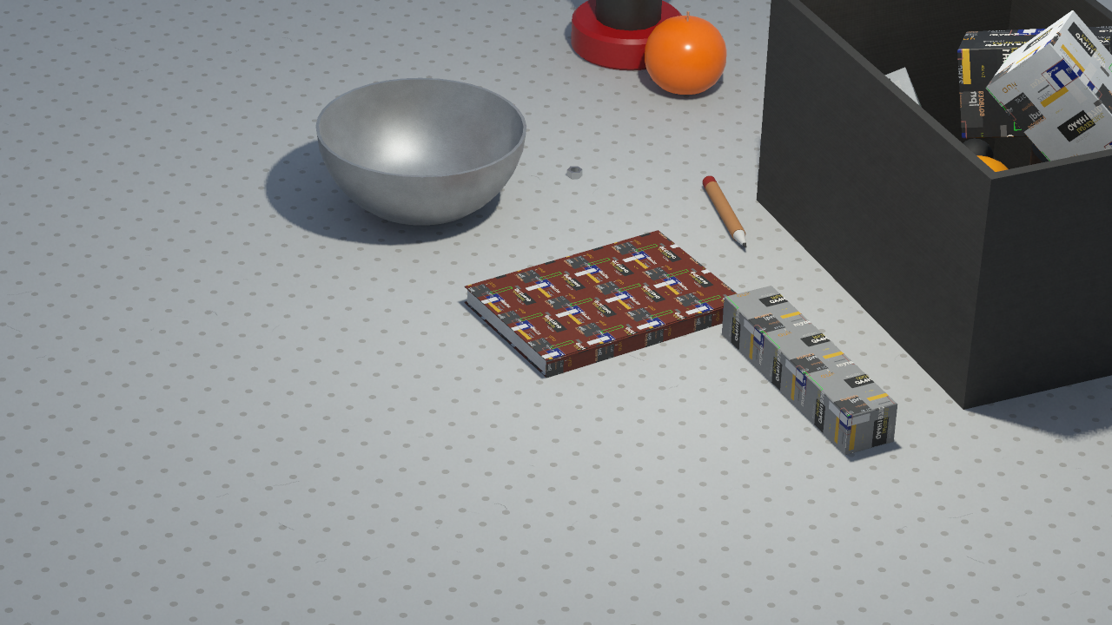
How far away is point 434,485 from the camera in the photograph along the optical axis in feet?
7.61

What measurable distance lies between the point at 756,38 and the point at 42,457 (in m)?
1.00

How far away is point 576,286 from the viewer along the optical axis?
2551 mm

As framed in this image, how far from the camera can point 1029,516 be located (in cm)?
230.6

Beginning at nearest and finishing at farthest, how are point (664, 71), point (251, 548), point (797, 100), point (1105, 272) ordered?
point (251, 548) → point (1105, 272) → point (797, 100) → point (664, 71)

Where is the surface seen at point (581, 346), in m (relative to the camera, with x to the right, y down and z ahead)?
(0.022, 0.029, 2.468)

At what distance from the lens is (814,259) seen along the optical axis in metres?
2.64

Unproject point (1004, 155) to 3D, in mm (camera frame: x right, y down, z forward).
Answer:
(429, -150, 2786)

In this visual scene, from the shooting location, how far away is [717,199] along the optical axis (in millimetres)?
2703

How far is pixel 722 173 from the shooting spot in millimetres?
2769

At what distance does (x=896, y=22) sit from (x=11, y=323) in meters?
0.84

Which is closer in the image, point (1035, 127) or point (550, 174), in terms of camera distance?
point (1035, 127)

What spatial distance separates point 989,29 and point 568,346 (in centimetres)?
55.6

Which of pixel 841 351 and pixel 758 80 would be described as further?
pixel 758 80

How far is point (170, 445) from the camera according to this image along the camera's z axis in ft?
7.73

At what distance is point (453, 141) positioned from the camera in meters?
2.75

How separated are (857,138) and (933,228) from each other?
135mm
